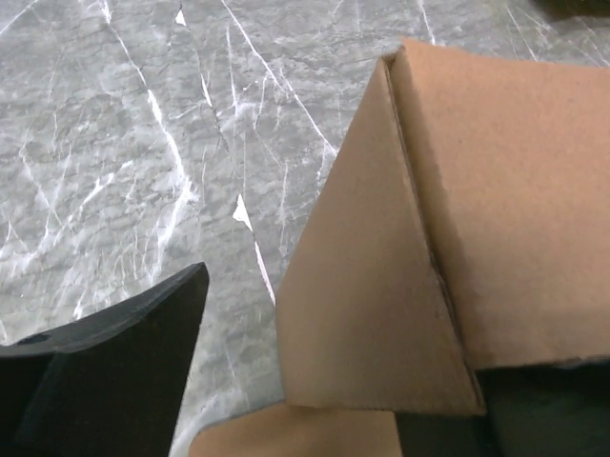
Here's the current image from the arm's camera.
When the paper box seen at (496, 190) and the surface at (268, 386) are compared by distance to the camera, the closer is the paper box seen at (496, 190).
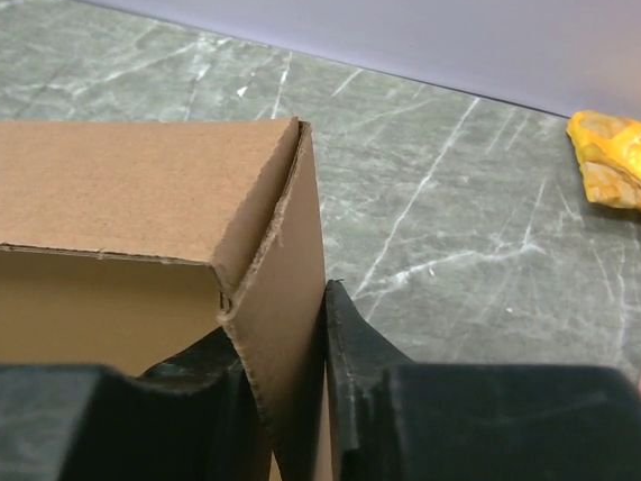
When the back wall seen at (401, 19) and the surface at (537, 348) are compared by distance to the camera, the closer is the surface at (537, 348).
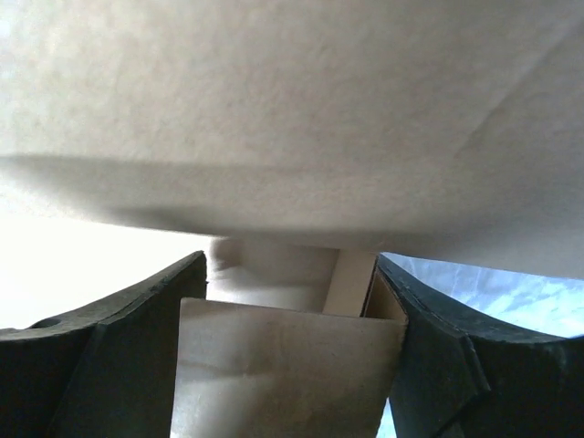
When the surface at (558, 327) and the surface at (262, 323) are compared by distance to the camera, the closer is the surface at (262, 323).
